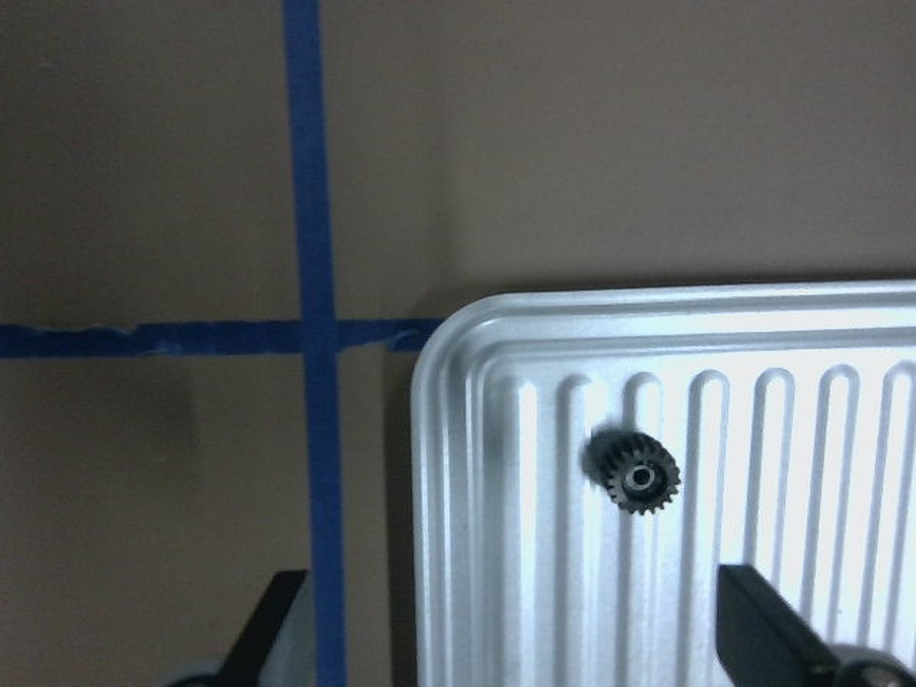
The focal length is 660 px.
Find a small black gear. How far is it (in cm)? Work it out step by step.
Pixel: (640, 475)
Edge pixels: (608, 443), (666, 501)
Apparent size = √((666 − 608)² + (501 − 443)²) = 82 px
Physical size ≈ 2.3 cm
Distance from the camera = focal length × physical size / apparent size = 660 × 2.3 / 82 = 18.5 cm
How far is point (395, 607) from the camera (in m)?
0.210
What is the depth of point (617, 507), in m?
0.202
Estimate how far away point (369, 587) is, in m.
0.208
